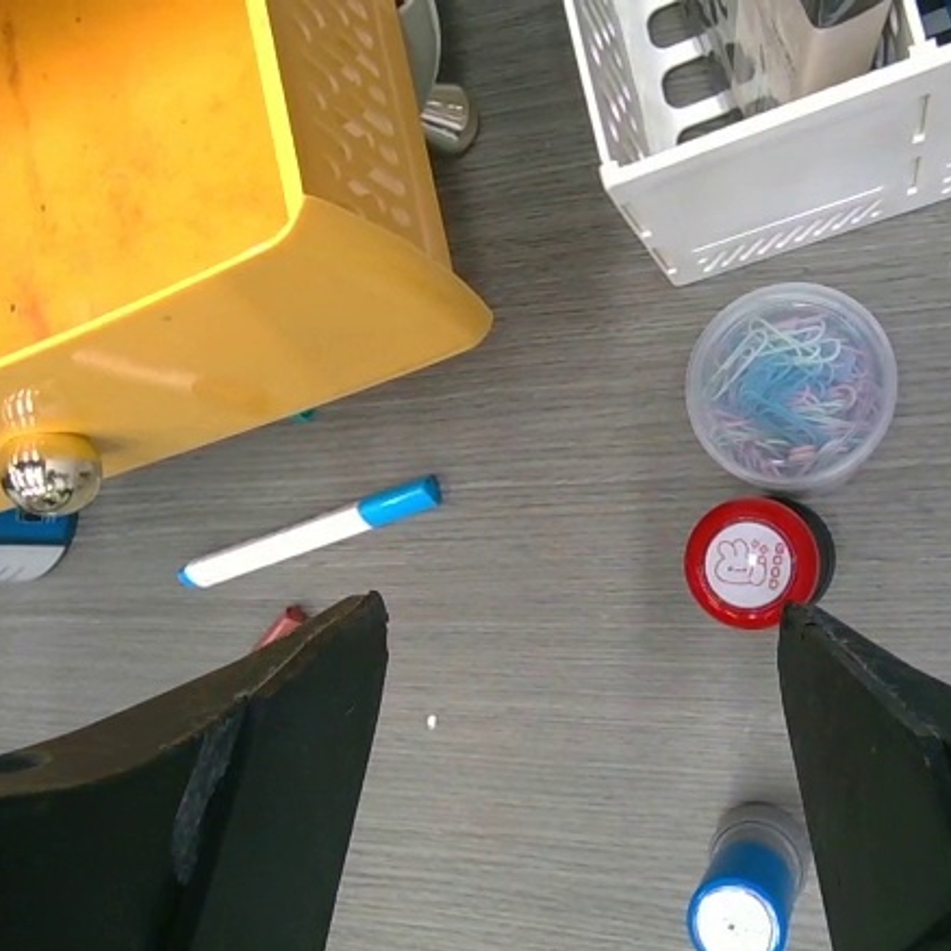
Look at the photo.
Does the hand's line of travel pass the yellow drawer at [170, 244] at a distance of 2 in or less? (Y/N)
N
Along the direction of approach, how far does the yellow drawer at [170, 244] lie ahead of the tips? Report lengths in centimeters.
~14.1 cm
